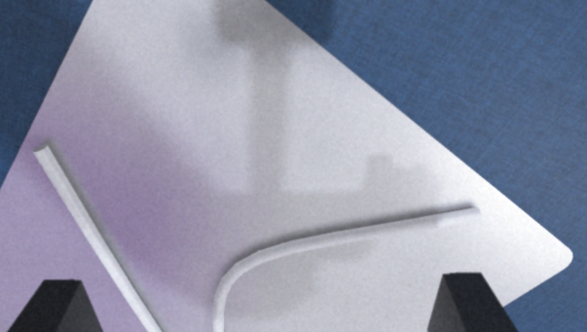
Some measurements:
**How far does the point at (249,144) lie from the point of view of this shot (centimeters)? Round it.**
About 19 cm.

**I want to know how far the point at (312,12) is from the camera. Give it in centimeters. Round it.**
About 17 cm.

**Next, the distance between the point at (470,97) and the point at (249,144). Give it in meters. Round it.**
About 0.10 m.

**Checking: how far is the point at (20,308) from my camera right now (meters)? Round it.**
About 0.25 m.

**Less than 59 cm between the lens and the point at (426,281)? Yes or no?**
Yes.

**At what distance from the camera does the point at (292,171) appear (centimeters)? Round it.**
About 20 cm.

